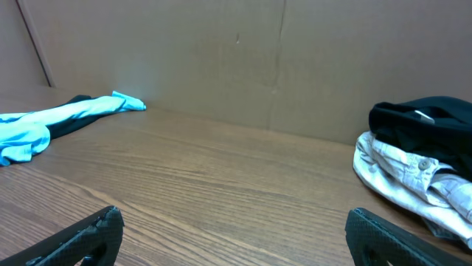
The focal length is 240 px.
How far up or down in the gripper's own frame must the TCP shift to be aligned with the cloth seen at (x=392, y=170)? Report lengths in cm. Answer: down by 14.4 cm
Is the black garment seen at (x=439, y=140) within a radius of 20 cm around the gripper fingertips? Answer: nope
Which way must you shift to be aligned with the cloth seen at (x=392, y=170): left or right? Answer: right
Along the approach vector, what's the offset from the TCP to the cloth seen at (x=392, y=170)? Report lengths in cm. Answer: 25.3 cm
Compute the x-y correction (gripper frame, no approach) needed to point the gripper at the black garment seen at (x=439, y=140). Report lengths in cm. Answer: right by 28.8 cm and down by 7.8 cm
